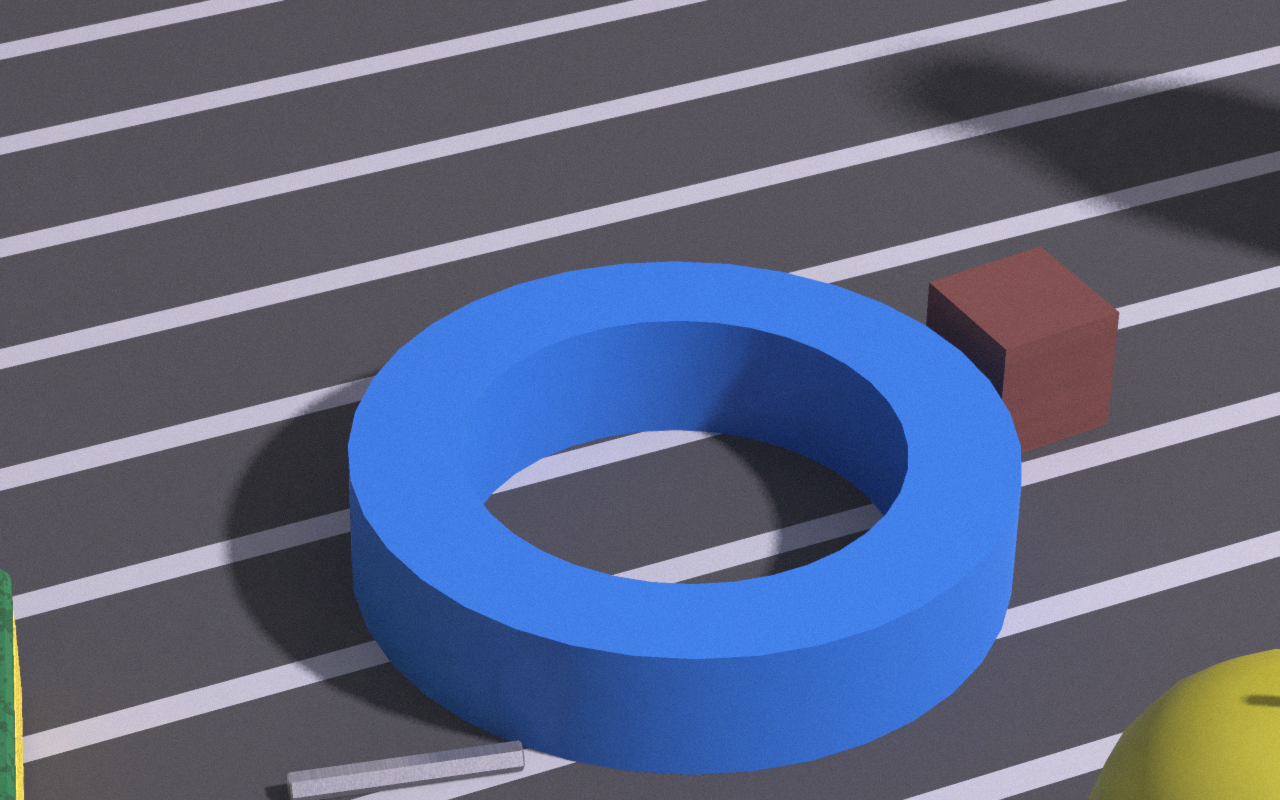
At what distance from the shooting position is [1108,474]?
0.695m

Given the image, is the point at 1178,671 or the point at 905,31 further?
the point at 905,31

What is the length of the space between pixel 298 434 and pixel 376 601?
63 millimetres

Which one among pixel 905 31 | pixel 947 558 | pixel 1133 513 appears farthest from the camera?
pixel 905 31

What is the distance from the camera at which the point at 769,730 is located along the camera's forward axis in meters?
0.623

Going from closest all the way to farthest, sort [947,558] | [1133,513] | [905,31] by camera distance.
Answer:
[947,558] < [1133,513] < [905,31]

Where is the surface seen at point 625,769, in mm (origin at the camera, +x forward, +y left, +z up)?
(627, 2, -60)

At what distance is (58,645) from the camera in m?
0.651

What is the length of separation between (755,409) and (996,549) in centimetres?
7.3

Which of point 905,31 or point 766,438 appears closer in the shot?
point 766,438

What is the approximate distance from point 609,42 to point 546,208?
67 millimetres

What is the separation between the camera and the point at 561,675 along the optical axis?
24.38 inches

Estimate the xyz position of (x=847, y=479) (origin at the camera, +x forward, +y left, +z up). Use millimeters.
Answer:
(692, -37, -14)

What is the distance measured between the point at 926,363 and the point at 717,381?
0.131 ft

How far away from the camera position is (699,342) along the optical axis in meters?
0.692

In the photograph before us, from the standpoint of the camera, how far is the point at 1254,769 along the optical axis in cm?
54.2

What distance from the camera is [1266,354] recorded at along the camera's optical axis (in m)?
0.727

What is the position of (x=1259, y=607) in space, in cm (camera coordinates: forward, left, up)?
(66.4, -10.6, -3.6)

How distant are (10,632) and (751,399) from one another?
15.1 centimetres

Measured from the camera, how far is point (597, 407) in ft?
2.287

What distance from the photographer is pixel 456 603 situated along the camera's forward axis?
624 mm

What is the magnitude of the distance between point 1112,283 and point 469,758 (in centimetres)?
18.9

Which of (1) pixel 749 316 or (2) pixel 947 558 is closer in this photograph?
(2) pixel 947 558
